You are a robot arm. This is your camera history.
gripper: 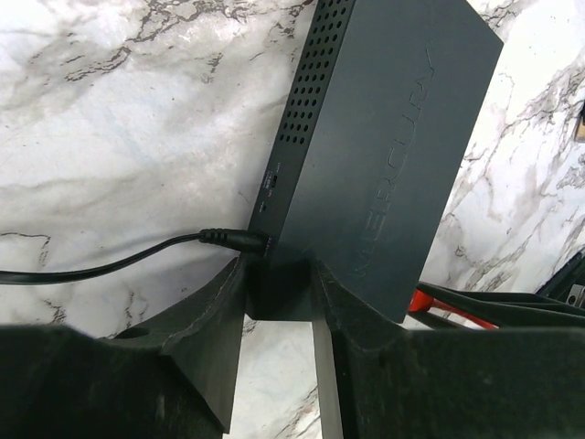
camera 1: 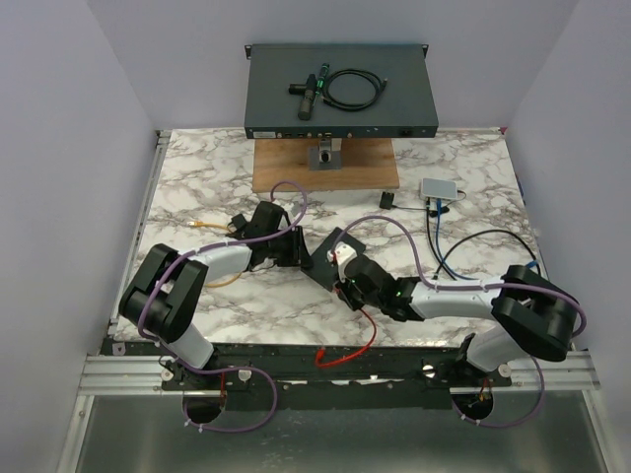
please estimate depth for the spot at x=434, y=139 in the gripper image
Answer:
Around 6.7 inches
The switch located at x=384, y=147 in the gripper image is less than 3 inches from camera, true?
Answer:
No
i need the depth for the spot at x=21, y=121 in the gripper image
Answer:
Around 4.1 inches
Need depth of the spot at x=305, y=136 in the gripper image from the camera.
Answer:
Around 5.5 inches
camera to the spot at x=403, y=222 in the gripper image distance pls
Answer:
Around 6.8 inches
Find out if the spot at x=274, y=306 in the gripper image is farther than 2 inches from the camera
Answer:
Yes
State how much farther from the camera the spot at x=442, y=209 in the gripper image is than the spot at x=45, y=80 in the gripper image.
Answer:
Around 3.2 inches
